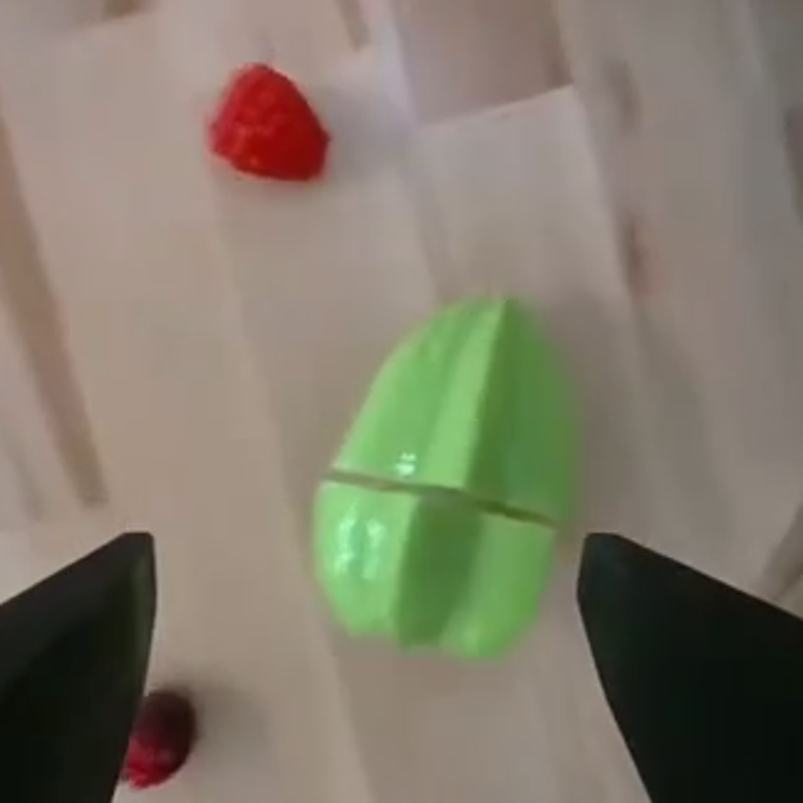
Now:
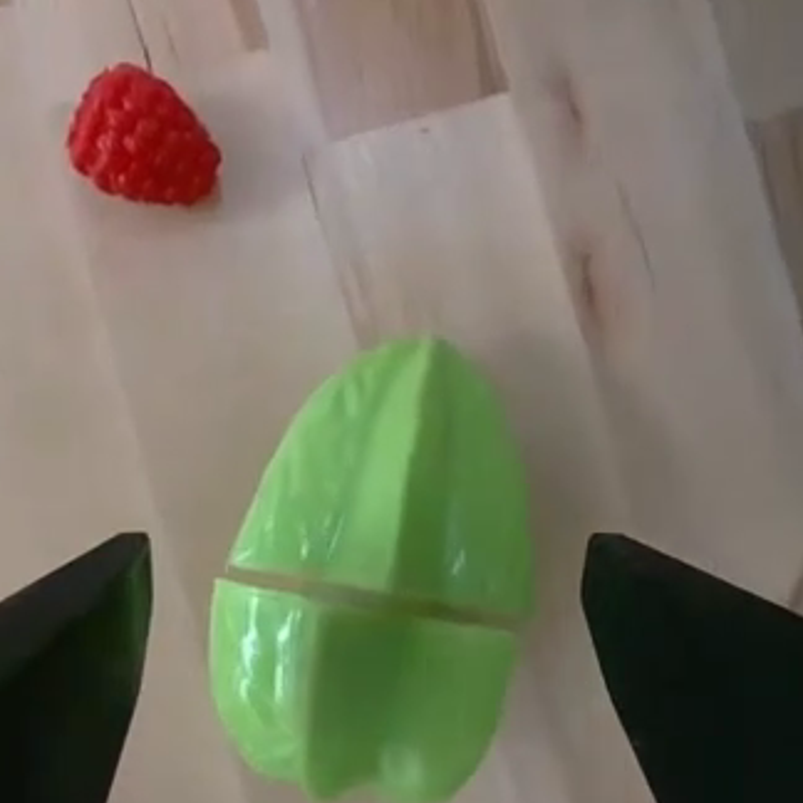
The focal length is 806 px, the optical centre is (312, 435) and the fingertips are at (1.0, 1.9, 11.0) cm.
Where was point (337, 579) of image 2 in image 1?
[420, 483]
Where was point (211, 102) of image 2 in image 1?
[322, 92]
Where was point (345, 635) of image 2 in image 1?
[426, 526]
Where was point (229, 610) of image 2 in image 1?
[332, 500]
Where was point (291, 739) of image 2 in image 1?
[378, 607]
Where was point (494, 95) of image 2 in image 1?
[561, 87]
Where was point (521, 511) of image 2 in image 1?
[568, 437]
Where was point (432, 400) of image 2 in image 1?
[501, 349]
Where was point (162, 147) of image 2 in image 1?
[286, 134]
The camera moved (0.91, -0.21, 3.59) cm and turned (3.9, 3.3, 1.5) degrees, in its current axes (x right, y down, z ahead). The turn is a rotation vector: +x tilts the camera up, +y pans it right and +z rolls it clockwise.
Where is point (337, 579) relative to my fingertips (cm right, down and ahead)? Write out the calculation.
In image 1: (420, 483)
Lens distortion: small
Without the rotation = (420, 483) rotated by (-3.9, -3.3, -1.5) degrees = (376, 536)
Parallax in y = 536 - 579 = -43 px
Pixels from centre = 536 - 435 = 101 px
Depth = (focal length * move down - pixels from centre * move ahead) / parallax = (806 * (-0.21) - 101 * 3.59) / (-43) = (-169.26 - 362.59) / (-43) = -531.85 / (-43) = 12.4 cm
Right of the camera = (x - centre x) * depth / focal length = (337 - 312) * 12.4 / 806 = 0.4 cm
Down from the camera = (y - centre y) * depth / focal length = (579 - 435) * 12.4 / 806 = 2.2 cm
From the fingertips = (right, down, depth) - fingertips = (0.4, 2.2, 12.4) - (1.0, 1.9, 11.0) = (-0.6, 0.3, 1.4) cm
Between the fingers? maybe
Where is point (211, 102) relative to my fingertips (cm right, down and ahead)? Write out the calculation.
In image 1: (322, 92)
Lens distortion: small
Without the rotation = (322, 92) rotated by (-3.9, -3.3, -1.5) degrees = (268, 155)
Parallax in x = 268 - 211 = 57 px
Pixels from centre = 268 - 312 = -44 px
Depth = (focal length * move right - pixels from centre * move ahead) / parallax = (806 * 0.91 - (-44) * 3.59) / 57 = (733.46 - (-157.96)) / 57 = 891.42 / 57 = 15.6 cm
Right of the camera = (x - centre x) * depth / focal length = (211 - 312) * 15.6 / 806 = -2.0 cm
Down from the camera = (y - centre y) * depth / focal length = (102 - 435) * 15.6 / 806 = -6.4 cm
From the fingertips = (right, down, depth) - fingertips = (-2.0, -6.4, 15.6) - (1.0, 1.9, 11.0) = (-3.0, -8.3, 4.6) cm
Between the fingers? no
